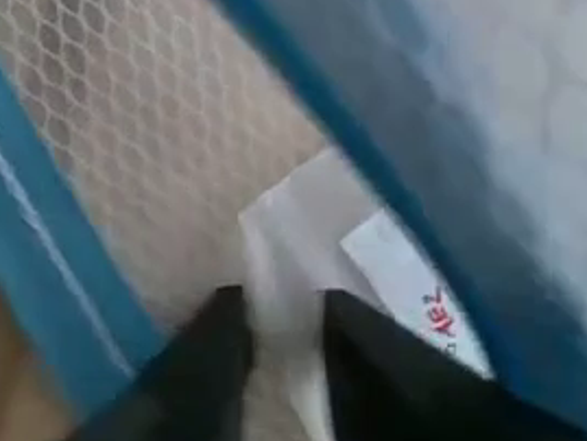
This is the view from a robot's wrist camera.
the spot at pixel (234, 258) further than 3 inches from cam
Reply YES or NO.
=> YES
Tell me the distance from the viewpoint to the spot at pixel (470, 236). Reply in plain English.
=> The camera is 3.9 inches from the spot at pixel (470, 236).
How far does the camera sit from the spot at pixel (542, 276)? Reply in plain English.
=> Looks like 4.0 inches.
Let me know the depth of the spot at pixel (315, 420). Reply in plain English.
=> About 4.1 inches.
How far does the spot at pixel (243, 142) sit from the spot at pixel (234, 258)? Reply in plain English.
=> About 0.7 inches.
